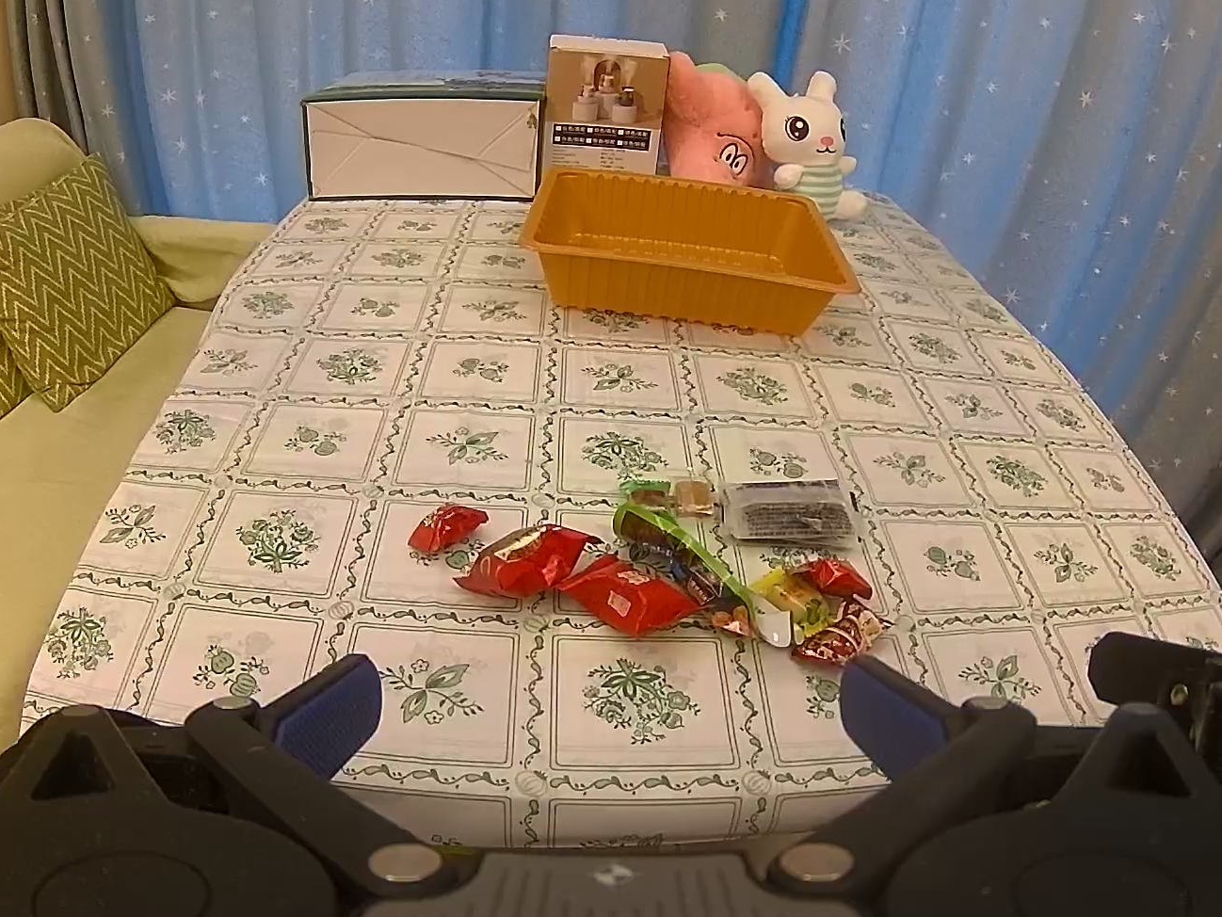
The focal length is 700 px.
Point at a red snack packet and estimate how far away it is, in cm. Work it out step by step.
Pixel: (637, 603)
Edges: (579, 573), (675, 621)
Size in the image = sqrt((675 - 579)^2 + (621 - 573)^2) = 107 px
True size ≈ 5.5 cm
Distance = focal length * true size / size in the image = 700 * 5.5 / 107 = 36.0 cm
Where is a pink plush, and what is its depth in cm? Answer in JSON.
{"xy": [711, 122], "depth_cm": 74.6}
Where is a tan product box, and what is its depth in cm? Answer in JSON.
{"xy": [606, 88], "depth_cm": 69.7}
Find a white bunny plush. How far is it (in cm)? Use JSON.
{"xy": [799, 127], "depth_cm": 71.4}
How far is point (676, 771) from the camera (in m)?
0.30
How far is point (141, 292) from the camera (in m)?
1.08
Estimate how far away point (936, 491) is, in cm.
45.8
